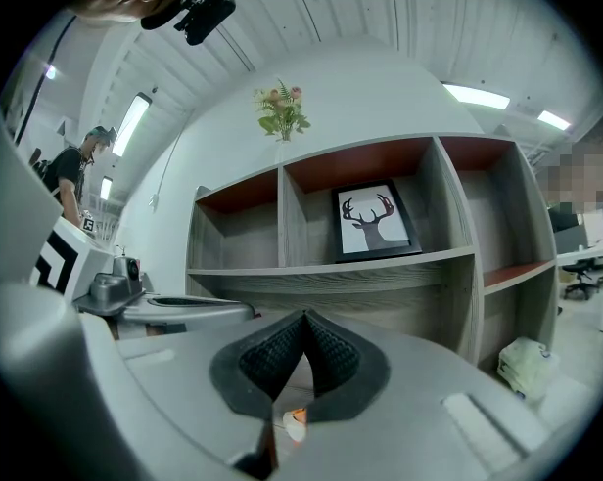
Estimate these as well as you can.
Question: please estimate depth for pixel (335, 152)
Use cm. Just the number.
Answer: 24.4

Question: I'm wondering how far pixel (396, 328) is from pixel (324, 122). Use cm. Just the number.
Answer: 62.9

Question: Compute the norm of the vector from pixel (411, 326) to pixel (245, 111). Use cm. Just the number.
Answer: 112.7

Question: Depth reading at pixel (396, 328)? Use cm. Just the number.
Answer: 25.7

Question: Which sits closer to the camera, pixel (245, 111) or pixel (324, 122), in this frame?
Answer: pixel (324, 122)

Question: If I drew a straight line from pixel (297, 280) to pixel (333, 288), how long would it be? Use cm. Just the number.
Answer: 8.8

